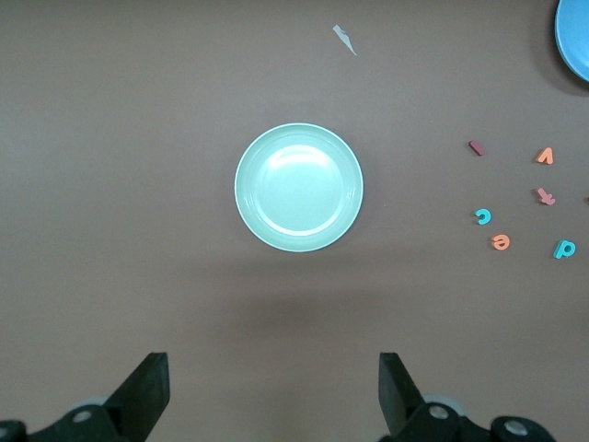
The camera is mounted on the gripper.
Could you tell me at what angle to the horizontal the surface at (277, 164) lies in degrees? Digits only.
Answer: 4
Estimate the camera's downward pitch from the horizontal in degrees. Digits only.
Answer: 83
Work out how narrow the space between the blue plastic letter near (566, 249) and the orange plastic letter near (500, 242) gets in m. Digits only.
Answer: 0.072
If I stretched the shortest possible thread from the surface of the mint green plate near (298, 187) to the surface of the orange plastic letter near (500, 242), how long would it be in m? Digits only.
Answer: 0.222
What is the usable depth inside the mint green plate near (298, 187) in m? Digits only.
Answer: 0.017
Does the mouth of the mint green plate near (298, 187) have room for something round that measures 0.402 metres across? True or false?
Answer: False.
